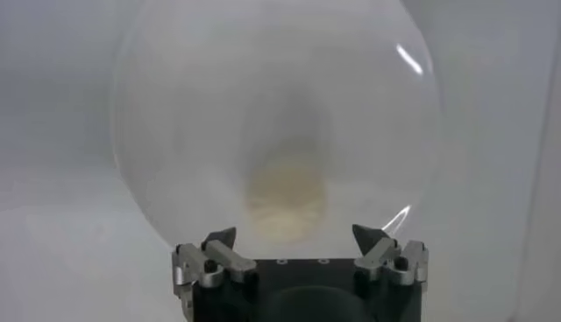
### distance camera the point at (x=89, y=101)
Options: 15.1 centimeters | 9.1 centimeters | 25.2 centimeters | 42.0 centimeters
25.2 centimeters

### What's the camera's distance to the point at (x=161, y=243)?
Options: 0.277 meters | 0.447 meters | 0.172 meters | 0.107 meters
0.277 meters

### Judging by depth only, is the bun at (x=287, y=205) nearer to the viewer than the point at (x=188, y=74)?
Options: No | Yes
No

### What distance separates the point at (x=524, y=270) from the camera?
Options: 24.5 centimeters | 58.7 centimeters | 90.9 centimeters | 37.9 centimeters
37.9 centimeters

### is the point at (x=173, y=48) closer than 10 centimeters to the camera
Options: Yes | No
No

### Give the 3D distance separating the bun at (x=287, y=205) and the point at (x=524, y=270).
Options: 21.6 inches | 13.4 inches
13.4 inches

